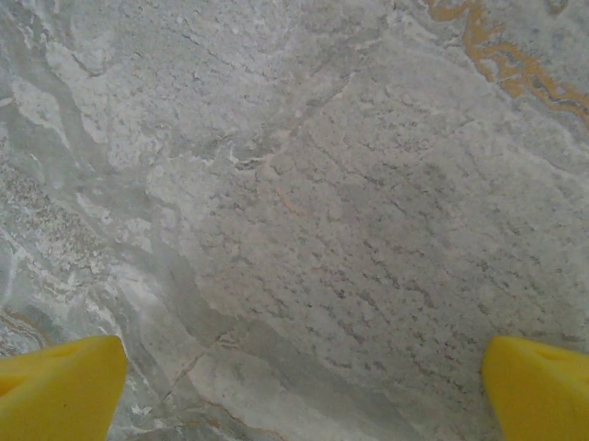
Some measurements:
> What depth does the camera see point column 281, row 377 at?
Approximately 10.7 centimetres
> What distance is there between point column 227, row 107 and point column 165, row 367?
Approximately 8.5 centimetres
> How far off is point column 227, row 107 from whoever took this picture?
Approximately 10.8 centimetres
